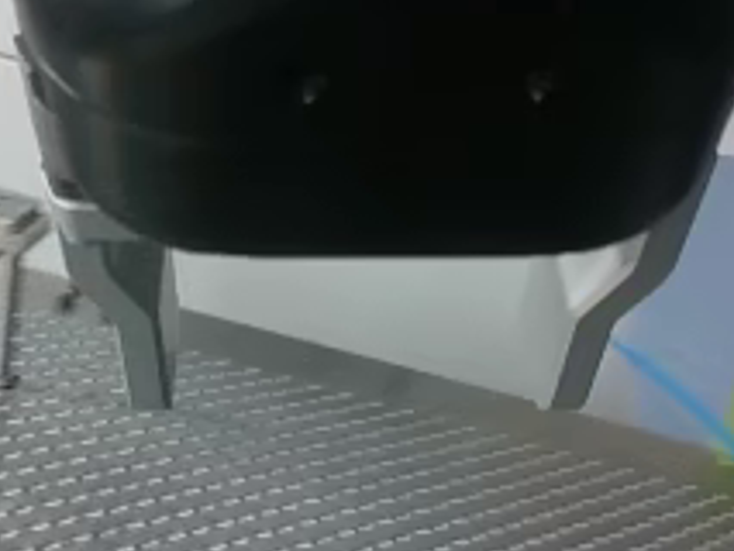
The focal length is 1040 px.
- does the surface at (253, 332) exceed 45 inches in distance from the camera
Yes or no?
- No
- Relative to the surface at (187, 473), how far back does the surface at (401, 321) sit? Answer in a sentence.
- From the camera, the surface at (401, 321) is more distant than the surface at (187, 473) by 25.8 inches.
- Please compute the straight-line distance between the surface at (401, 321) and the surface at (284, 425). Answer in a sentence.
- Going straight from the surface at (401, 321) to the surface at (284, 425) covers 23.3 inches.
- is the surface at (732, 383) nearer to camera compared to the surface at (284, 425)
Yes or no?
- No
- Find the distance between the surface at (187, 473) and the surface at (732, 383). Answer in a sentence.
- The surface at (187, 473) and the surface at (732, 383) sit about 19.9 inches from each other.
